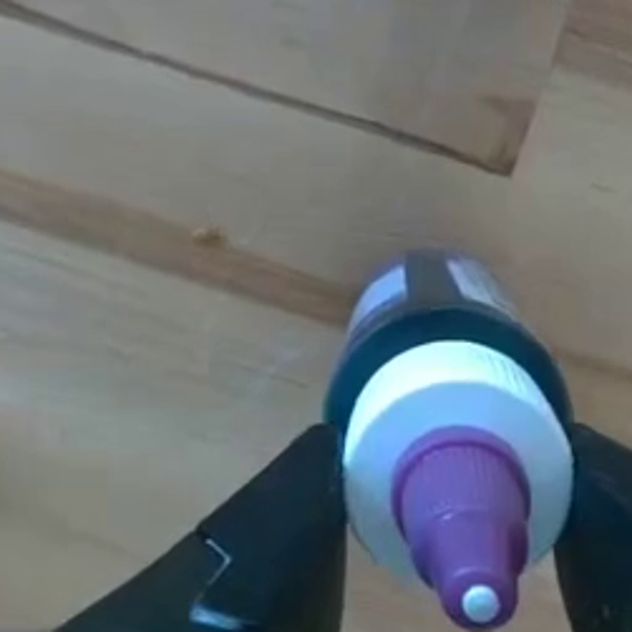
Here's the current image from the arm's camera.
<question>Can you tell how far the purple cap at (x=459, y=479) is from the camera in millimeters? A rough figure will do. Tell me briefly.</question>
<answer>The camera is 86 mm from the purple cap at (x=459, y=479).</answer>
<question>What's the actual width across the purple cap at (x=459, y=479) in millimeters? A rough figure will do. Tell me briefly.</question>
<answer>Probably around 13 mm.</answer>
